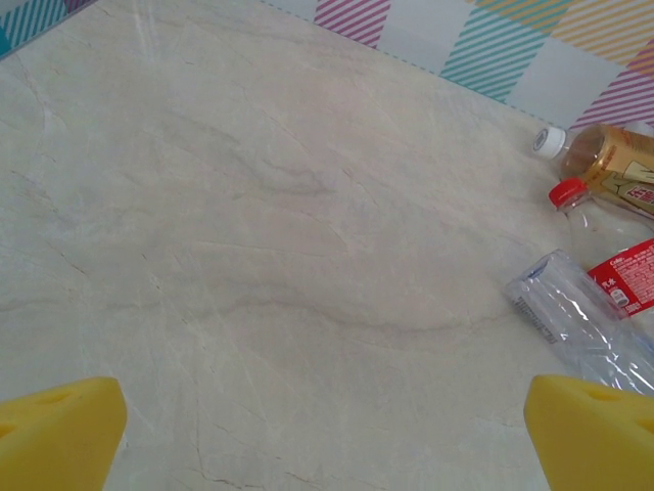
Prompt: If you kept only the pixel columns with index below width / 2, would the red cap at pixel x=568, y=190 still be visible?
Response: no

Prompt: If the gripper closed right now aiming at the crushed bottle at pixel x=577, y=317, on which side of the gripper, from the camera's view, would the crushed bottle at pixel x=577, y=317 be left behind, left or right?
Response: right

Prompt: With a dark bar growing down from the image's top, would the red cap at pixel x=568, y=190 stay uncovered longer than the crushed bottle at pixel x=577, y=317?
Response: no

